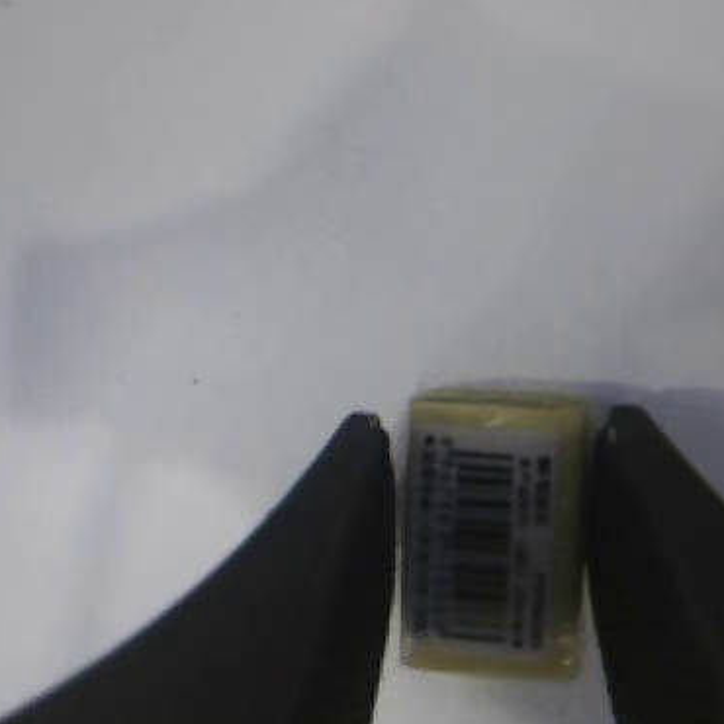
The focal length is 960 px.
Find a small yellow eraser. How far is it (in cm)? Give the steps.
Pixel: (494, 472)
Endpoints: (405, 529), (579, 537)
Size in the image = sqrt((579 - 405)**2 + (537 - 529)**2) = 174 px
Physical size ~ 1.9 cm
Distance from the camera = focal length * physical size / size in the image = 960 * 1.9 / 174 = 10.5 cm
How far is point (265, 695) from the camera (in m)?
0.064
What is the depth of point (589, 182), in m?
0.121
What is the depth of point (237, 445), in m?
0.128
